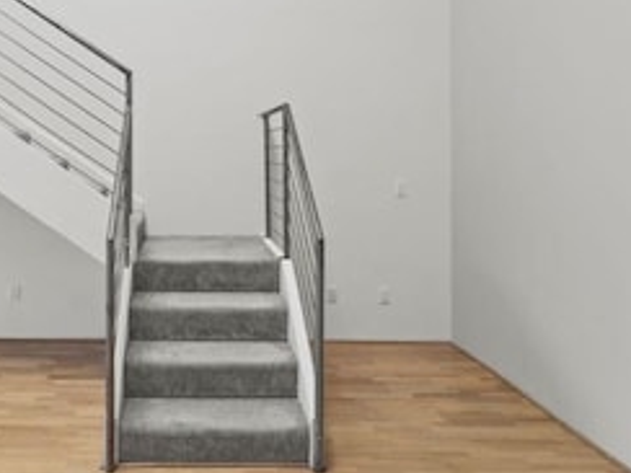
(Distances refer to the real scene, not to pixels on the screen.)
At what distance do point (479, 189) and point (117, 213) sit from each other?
2872 mm

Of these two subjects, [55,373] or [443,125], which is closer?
[55,373]

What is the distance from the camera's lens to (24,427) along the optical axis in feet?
14.7

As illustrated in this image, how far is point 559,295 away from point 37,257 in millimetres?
3724

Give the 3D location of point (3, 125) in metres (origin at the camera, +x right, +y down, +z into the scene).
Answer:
(-1.92, -0.68, 5.06)

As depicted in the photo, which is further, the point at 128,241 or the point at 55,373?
the point at 55,373

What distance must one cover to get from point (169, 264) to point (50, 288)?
6.02 ft

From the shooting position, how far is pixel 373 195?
6771 millimetres

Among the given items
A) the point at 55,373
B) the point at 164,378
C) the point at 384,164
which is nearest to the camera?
the point at 164,378

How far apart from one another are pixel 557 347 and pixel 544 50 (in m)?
1.66

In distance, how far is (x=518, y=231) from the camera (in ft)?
18.2

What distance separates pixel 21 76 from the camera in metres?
6.22

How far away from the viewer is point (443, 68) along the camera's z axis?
22.2 feet

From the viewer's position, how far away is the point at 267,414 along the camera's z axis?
14.0ft

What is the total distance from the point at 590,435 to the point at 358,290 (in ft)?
8.15

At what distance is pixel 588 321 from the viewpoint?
4.64m

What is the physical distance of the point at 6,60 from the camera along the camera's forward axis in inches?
243

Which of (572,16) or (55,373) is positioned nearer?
(572,16)

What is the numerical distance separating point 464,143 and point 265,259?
209cm

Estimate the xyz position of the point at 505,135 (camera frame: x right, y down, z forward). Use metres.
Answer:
(1.19, -0.66, 5.70)

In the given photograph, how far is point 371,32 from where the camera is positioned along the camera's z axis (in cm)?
666

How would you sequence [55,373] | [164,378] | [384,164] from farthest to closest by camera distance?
[384,164] > [55,373] > [164,378]

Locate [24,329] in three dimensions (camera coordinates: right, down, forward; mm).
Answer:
(-2235, 714, 6464)
